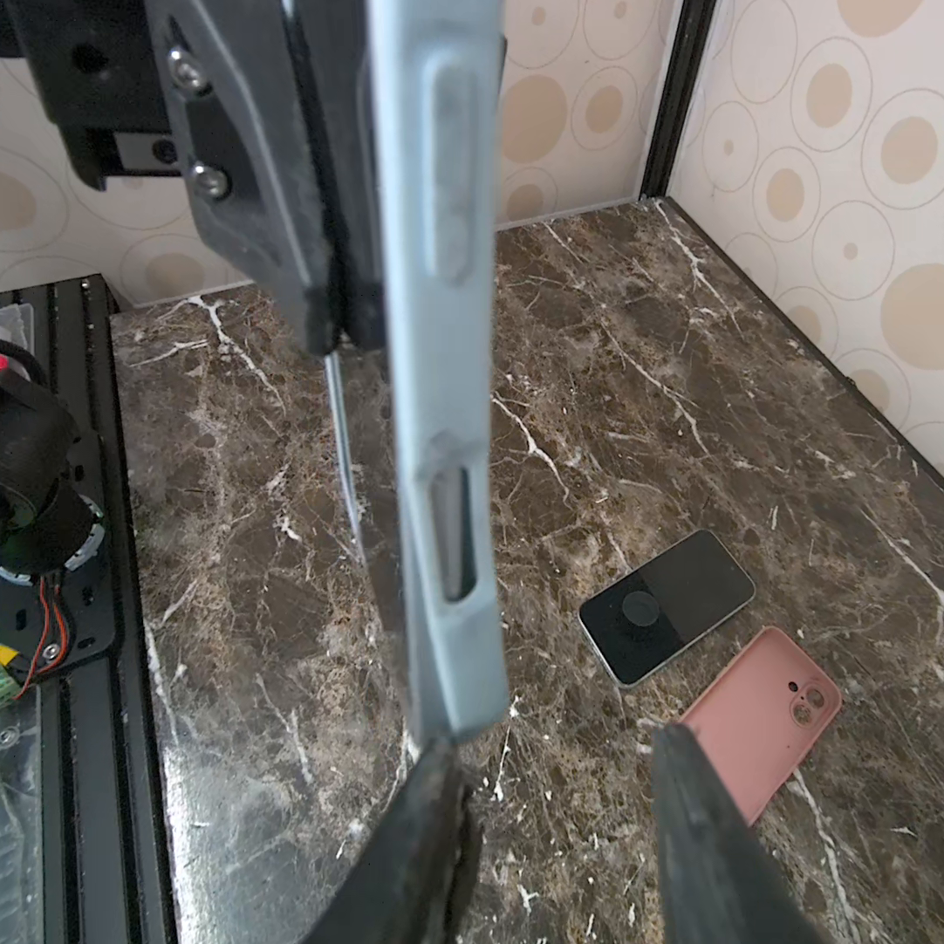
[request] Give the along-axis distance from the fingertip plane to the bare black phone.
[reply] Roughly 12 inches.
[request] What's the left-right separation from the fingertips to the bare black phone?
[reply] 4 inches to the right.
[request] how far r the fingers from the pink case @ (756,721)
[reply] Roughly 16 inches.
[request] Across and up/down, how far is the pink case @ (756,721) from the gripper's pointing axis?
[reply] 6 inches to the right and 12 inches down.
